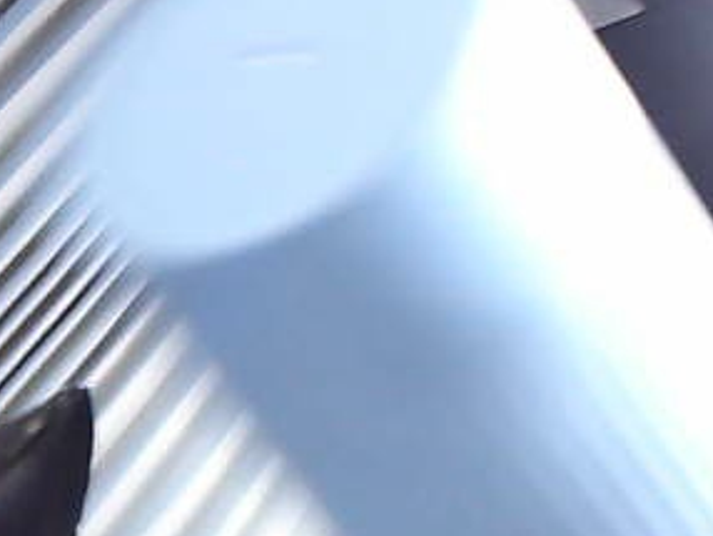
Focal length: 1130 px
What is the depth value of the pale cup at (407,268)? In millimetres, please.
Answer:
About 148 mm.
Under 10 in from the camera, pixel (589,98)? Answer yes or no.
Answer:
Yes.
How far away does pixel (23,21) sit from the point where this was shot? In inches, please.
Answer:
About 102.8 in.
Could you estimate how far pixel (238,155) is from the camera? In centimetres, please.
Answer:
About 15.8 cm.
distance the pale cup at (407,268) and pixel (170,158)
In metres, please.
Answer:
About 0.041 m.
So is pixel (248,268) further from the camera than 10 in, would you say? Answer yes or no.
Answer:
No.
